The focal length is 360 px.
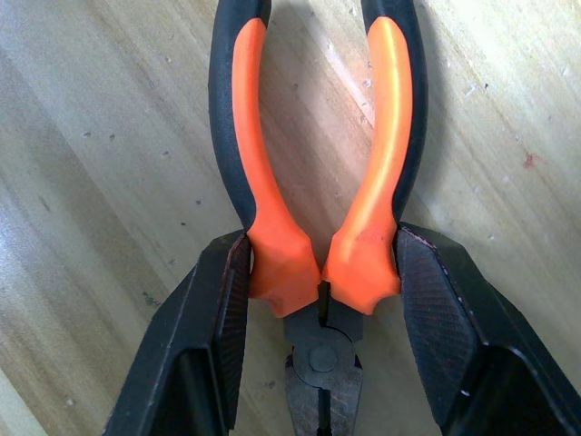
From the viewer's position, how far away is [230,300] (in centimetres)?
7.0

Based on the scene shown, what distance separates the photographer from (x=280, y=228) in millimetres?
92

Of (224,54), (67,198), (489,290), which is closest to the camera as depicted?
(489,290)

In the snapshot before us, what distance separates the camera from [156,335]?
0.063 meters

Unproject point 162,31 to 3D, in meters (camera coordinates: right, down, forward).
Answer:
(-0.038, -0.056, 0.108)

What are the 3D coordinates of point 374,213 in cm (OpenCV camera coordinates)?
(2.2, -0.1, 9.0)

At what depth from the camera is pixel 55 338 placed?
10.8 cm

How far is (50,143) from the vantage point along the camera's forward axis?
0.108 metres

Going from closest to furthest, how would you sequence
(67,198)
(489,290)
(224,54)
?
1. (489,290)
2. (224,54)
3. (67,198)

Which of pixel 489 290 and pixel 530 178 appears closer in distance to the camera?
pixel 489 290

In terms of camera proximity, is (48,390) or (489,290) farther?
(48,390)

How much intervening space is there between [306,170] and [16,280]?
0.094 m

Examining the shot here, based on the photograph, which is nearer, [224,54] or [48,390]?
[224,54]

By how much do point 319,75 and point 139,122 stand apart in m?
0.056

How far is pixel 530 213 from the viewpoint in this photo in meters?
0.108

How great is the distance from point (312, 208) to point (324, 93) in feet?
0.115

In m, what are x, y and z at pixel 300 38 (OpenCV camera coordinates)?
(0.004, -0.054, 0.107)

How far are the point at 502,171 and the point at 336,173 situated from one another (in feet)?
0.166

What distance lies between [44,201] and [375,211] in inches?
3.86

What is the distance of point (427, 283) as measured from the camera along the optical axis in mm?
76

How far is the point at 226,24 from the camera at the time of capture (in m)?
0.088

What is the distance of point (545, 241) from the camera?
108 millimetres

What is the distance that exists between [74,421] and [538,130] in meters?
0.167
